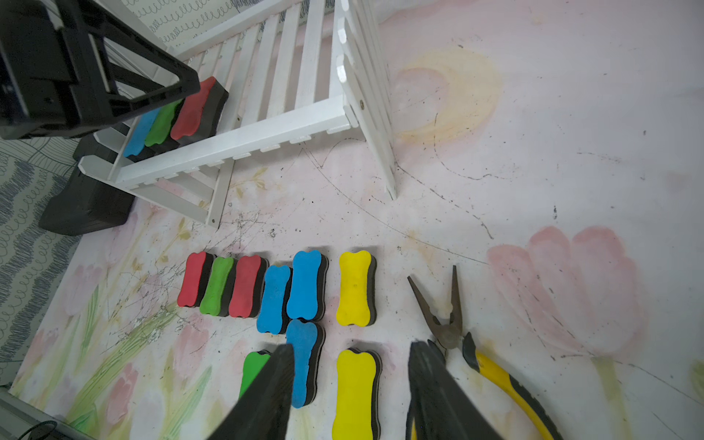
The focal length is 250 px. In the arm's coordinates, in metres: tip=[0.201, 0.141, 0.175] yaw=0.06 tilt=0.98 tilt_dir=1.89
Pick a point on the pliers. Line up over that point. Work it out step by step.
Pliers: pixel (448, 332)
Spot straight below the gripper: (413, 352)
Gap right in the image ≈ 0.034 m
Gap up in the image ≈ 0.016 m
Image right, in the arm's axes = (cos(yaw), sin(yaw)) = (cos(0.06), sin(0.06)) = (0.998, 0.060)
Image up, in the arm's axes = (-sin(yaw), cos(yaw)) = (-0.060, 0.998)
Move = gap right * image right + gap up * image up = 0.034 * (0.998, 0.060) + 0.016 * (-0.060, 0.998) = (0.033, 0.018) m
Goal = tip + move = (0.201, 0.141) + (0.033, 0.018) = (0.234, 0.159) m
Length of the move = sqrt(0.033^2 + 0.018^2) = 0.038 m
Lined up already (within 0.02 m)? 0.038 >= 0.02, so no
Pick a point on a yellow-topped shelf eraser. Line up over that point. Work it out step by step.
Yellow-topped shelf eraser: pixel (355, 425)
Spot straight below the gripper: (413, 352)
Gap right in the image ≈ -0.052 m
Gap up in the image ≈ -0.052 m
Image right, in the arm's axes = (cos(yaw), sin(yaw)) = (cos(0.06), sin(0.06)) = (0.998, 0.060)
Image up, in the arm's axes = (-sin(yaw), cos(yaw)) = (-0.060, 0.998)
Move = gap right * image right + gap up * image up = -0.052 * (0.998, 0.060) + (-0.052) * (-0.060, 0.998) = (-0.049, -0.055) m
Goal = tip + move = (0.201, 0.141) + (-0.049, -0.055) = (0.152, 0.086) m
Length of the move = sqrt((-0.049)^2 + (-0.055)^2) = 0.074 m
Lined up already (within 0.02 m)? 0.074 >= 0.02, so no
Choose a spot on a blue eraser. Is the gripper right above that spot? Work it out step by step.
Blue eraser: pixel (272, 319)
Spot straight below the gripper: (413, 352)
Gap right in the image ≈ -0.150 m
Gap up in the image ≈ 0.030 m
Image right, in the arm's axes = (cos(yaw), sin(yaw)) = (cos(0.06), sin(0.06)) = (0.998, 0.060)
Image up, in the arm's axes = (-sin(yaw), cos(yaw)) = (-0.060, 0.998)
Move = gap right * image right + gap up * image up = -0.150 * (0.998, 0.060) + 0.030 * (-0.060, 0.998) = (-0.151, 0.021) m
Goal = tip + move = (0.201, 0.141) + (-0.151, 0.021) = (0.050, 0.162) m
Length of the move = sqrt((-0.151)^2 + 0.021^2) = 0.152 m
Lined up (within 0.02 m)? 0.152 >= 0.02, so no
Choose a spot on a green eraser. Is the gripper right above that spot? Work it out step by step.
Green eraser: pixel (257, 358)
Spot straight below the gripper: (413, 352)
Gap right in the image ≈ -0.164 m
Gap up in the image ≈ -0.006 m
Image right, in the arm's axes = (cos(yaw), sin(yaw)) = (cos(0.06), sin(0.06)) = (0.998, 0.060)
Image up, in the arm's axes = (-sin(yaw), cos(yaw)) = (-0.060, 0.998)
Move = gap right * image right + gap up * image up = -0.164 * (0.998, 0.060) + (-0.006) * (-0.060, 0.998) = (-0.163, -0.016) m
Goal = tip + move = (0.201, 0.141) + (-0.163, -0.016) = (0.038, 0.125) m
Length of the move = sqrt((-0.163)^2 + (-0.016)^2) = 0.164 m
Lined up (within 0.02 m)? 0.164 >= 0.02, so no
